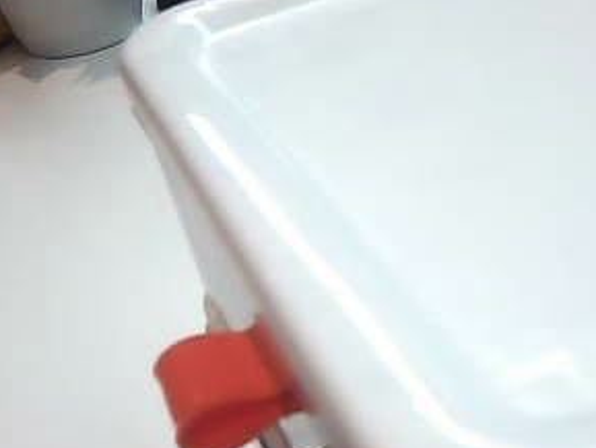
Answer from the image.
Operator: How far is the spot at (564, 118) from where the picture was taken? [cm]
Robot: Its depth is about 11.1 cm.
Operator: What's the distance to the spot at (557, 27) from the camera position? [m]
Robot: It's roughly 0.130 m from the lens.
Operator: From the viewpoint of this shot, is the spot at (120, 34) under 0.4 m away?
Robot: no
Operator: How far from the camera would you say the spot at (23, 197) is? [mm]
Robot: About 689 mm from the camera.
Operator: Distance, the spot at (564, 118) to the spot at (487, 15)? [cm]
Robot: About 3.0 cm apart.
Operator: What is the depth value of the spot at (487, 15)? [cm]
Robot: Approximately 13.6 cm.
